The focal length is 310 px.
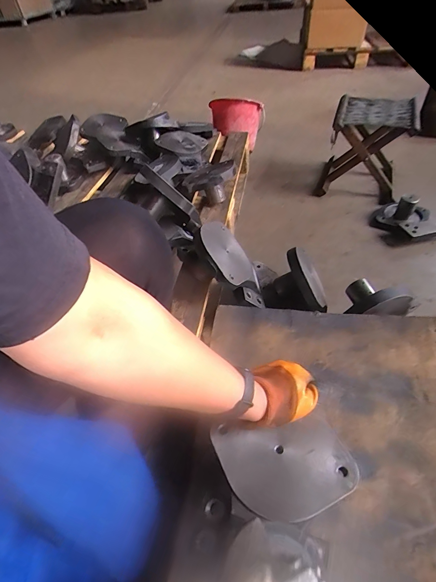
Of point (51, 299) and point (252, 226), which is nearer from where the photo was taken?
point (51, 299)

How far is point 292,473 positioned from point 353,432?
14.0 centimetres

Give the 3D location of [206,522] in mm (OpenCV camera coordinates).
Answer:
(-14, 265, 358)

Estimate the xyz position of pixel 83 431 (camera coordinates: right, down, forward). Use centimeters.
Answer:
(-14.8, 15.5, 34.4)

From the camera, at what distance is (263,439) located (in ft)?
1.239

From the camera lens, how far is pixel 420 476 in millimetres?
400

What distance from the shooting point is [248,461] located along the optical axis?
1.196 ft

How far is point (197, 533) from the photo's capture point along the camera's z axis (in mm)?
353

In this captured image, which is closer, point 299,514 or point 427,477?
point 299,514

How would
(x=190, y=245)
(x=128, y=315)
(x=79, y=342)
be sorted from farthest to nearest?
1. (x=190, y=245)
2. (x=128, y=315)
3. (x=79, y=342)

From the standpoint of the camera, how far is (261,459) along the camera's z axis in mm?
366

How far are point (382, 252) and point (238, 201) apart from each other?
511mm

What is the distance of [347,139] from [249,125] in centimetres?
39.2

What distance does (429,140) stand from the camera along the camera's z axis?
1291 mm

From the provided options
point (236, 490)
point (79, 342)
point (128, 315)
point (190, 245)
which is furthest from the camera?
point (190, 245)

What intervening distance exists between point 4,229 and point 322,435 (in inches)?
15.04

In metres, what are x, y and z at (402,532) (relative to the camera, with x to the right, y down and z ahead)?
(0.223, 0.291, 0.376)

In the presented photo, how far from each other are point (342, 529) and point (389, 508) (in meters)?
0.065

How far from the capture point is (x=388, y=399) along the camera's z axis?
0.456 m

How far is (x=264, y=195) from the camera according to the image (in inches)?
44.11

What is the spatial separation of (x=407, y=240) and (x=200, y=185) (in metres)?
0.602

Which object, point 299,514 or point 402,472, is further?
point 402,472

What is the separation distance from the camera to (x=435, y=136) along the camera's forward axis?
1300 mm
